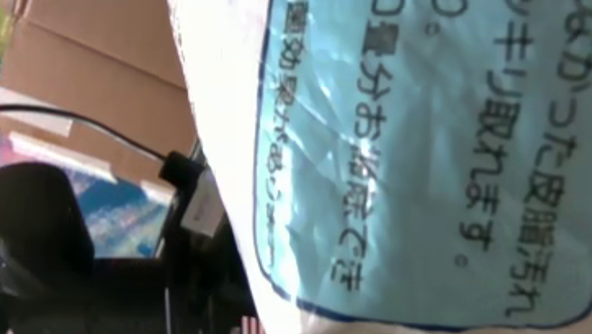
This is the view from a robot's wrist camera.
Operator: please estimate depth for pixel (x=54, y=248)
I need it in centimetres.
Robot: About 32.5 cm.
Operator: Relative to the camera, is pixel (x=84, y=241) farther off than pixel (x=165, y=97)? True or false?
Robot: False.
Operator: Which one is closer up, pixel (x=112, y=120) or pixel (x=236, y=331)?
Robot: Pixel (x=236, y=331).
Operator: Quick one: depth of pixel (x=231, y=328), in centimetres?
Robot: About 32.1 cm.
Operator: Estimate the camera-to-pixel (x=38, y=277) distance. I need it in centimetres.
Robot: About 33.0 cm.
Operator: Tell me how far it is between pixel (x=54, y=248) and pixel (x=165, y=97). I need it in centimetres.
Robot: About 65.7 cm.
